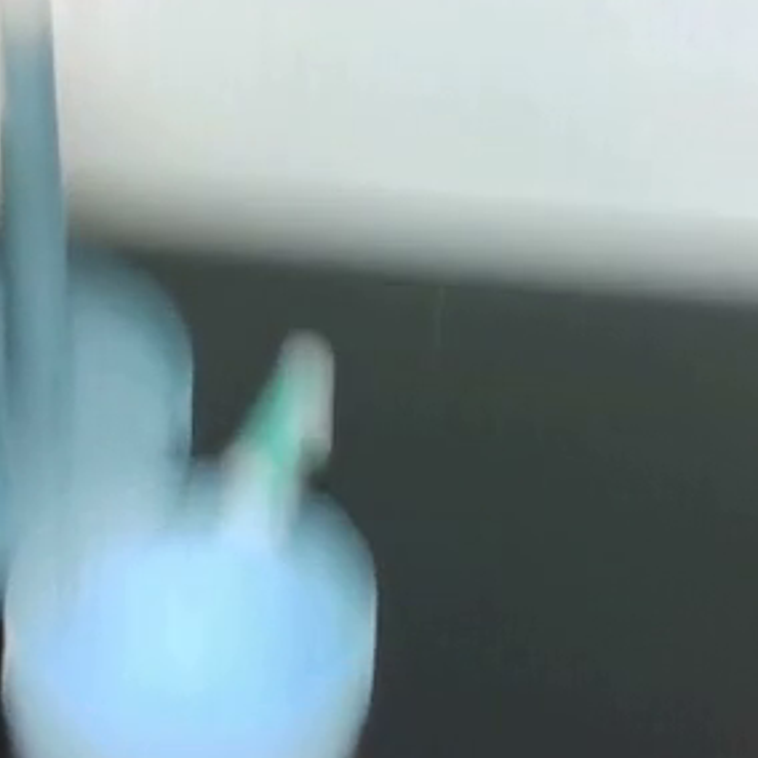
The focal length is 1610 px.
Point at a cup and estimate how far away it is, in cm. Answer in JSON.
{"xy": [188, 665], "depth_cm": 37.8}
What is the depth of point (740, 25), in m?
0.626
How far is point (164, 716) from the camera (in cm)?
37.8
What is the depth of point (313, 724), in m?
0.319
